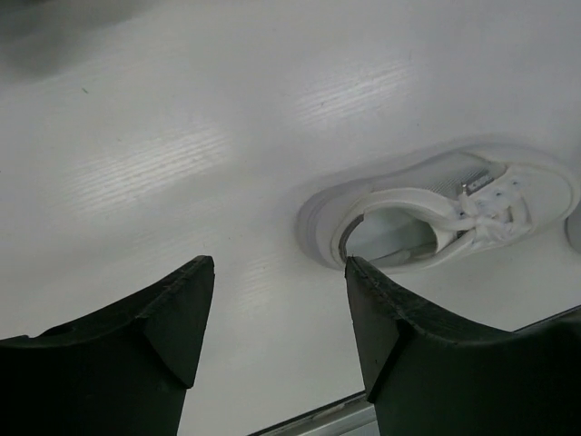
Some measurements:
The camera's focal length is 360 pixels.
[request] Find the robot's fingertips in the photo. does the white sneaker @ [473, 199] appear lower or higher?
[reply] In the photo, the white sneaker @ [473, 199] appears higher than the robot's fingertips.
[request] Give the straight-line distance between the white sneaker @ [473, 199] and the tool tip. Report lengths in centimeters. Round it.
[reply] The white sneaker is 18 cm away.
